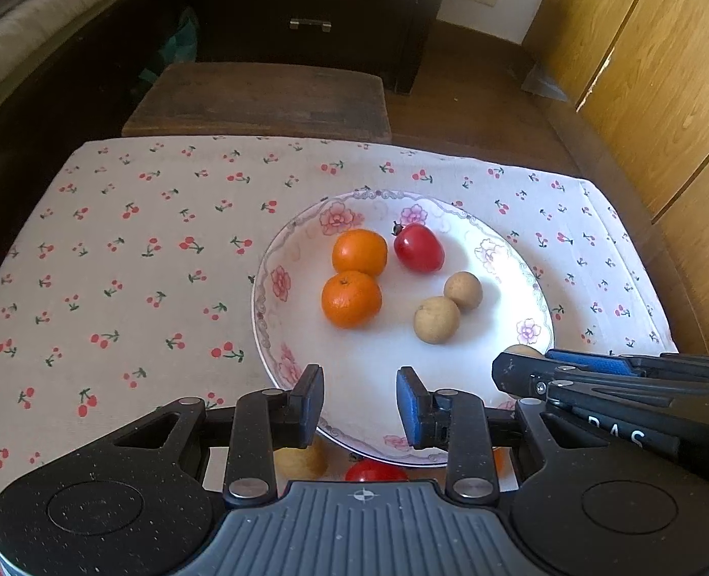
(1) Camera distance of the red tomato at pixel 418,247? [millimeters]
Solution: 243mm
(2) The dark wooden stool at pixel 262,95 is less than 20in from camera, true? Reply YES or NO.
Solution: YES
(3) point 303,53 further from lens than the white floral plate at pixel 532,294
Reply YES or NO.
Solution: YES
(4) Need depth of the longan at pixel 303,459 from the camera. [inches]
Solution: 6.6in
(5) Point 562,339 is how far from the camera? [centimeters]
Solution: 25.5cm
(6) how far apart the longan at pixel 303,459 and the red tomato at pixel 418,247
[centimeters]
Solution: 14.7cm
